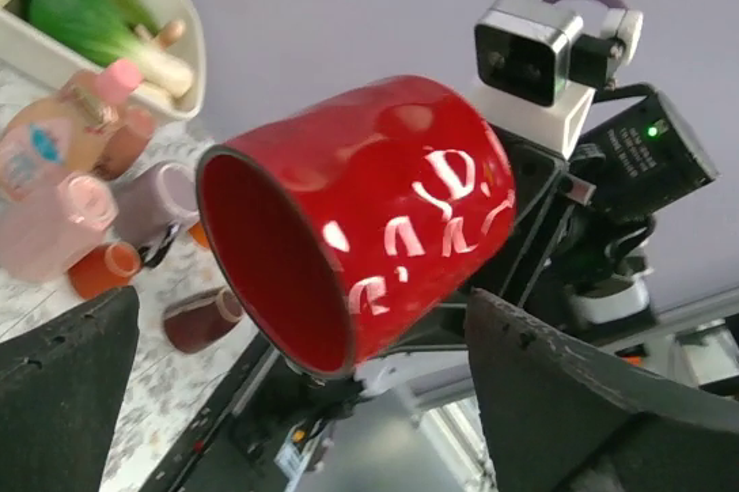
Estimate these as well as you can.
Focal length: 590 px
- Would the gripper have to move left or right to meet the red mug @ [364, 216]?
- Right.
